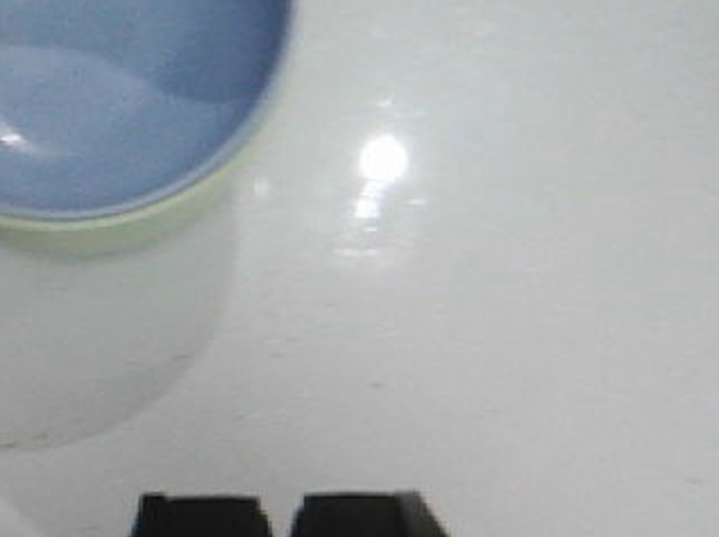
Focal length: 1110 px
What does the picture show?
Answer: A bowl with a blue inside and pale green outside sits on a shiny white surface, with dark gripper fingers at the bottom edge.
Please tell me the depth of the green bowl at (x=100, y=227) as seen from the camera.
Answer: Roughly 310mm from the viewpoint.
How far back from the lens is the spot at (x=291, y=182)?
Answer: Depth: 389mm.
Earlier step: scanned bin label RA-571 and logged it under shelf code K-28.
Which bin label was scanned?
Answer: RA-571
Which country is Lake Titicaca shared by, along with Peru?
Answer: Bolivia
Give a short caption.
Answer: Bowl on a glossy white surface
Camera-to-spot at (x=234, y=372) range?
Answer: 355mm from the camera.
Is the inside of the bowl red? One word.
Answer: Blue
